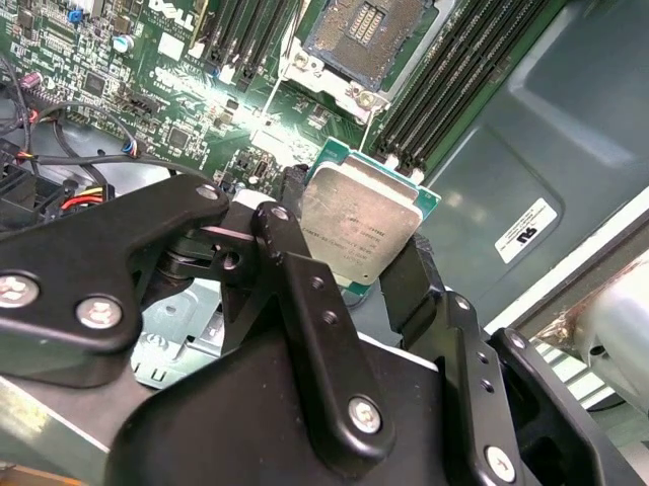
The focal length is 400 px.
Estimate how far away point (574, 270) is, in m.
0.140
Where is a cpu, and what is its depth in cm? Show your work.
Position in the image: (361, 221)
Edges: (303, 193), (402, 248)
Size in pixels = √((402 − 303)² + (248 − 193)²) = 113 px
Actual size ≈ 4.2 cm
Depth = focal length × actual size / size in pixels = 400 × 4.2 / 113 = 14.9 cm
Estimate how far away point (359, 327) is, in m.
0.282
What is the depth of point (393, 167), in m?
0.259
